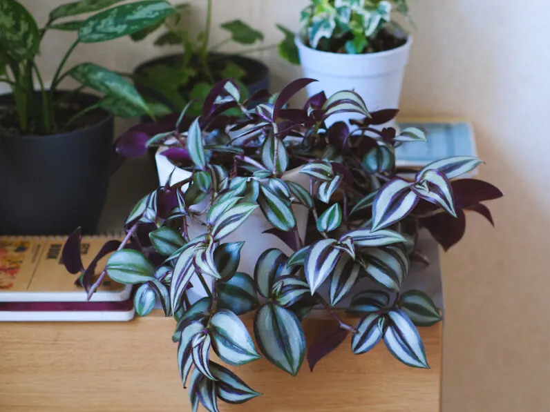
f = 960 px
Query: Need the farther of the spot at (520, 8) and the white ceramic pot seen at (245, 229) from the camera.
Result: The spot at (520, 8)
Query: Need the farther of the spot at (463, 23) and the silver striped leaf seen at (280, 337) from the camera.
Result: The spot at (463, 23)
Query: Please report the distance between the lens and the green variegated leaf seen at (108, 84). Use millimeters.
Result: 787 mm
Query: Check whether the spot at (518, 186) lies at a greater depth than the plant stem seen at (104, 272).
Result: Yes
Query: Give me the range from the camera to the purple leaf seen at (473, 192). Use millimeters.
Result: 751 mm
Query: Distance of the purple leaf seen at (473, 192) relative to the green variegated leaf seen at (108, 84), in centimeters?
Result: 31.2 cm
